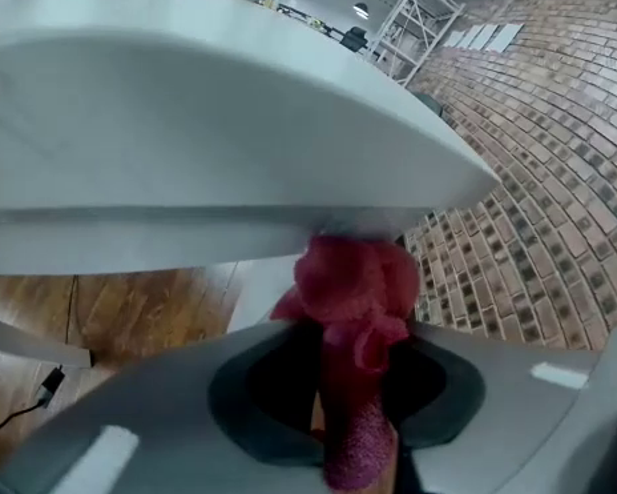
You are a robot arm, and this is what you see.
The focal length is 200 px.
Give me the depth of point (475, 71). Tell me briefly.

I'd say 78.4 centimetres.

Which one's further back, point (361, 285) or point (416, 316)? Tell me briefly.

Farther: point (416, 316)

How much distance separates the camera from point (402, 312)? Tell me briefly.

Approximately 8.3 centimetres.

how far is point (462, 306) from point (475, 71) in real life
Tell me briefly.

Looks like 156.8 centimetres.

I want to know how far point (454, 305) is from the camera. Tell me briefly.

Somewhere near 70.7 centimetres.

point (462, 306) or point (460, 107) nearer to camera
Tell me briefly.

Point (462, 306), I think.

